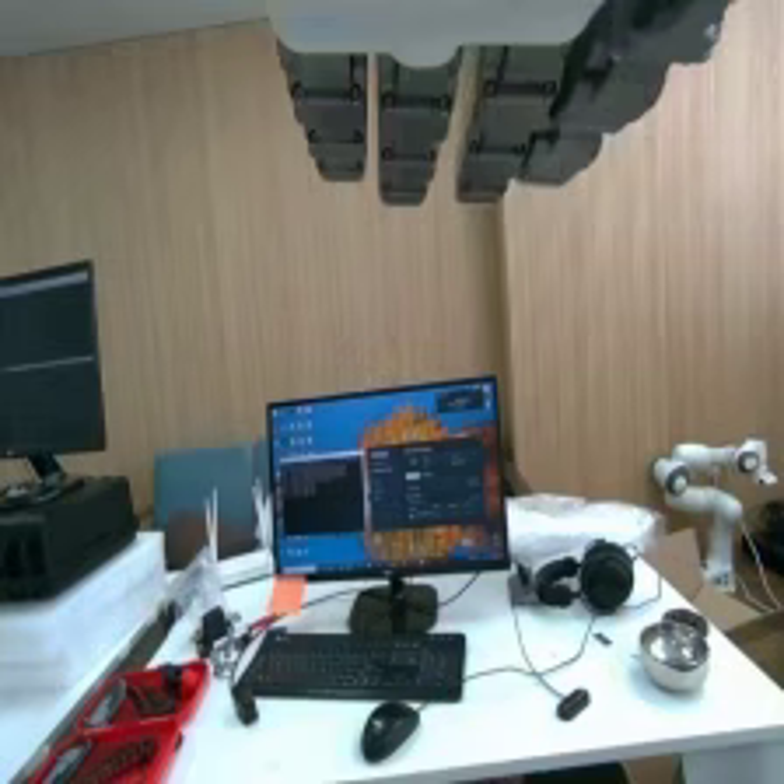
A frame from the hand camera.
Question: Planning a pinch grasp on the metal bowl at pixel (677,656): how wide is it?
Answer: roughly 4.2 inches

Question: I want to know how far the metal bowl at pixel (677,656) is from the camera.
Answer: roughly 31.6 inches

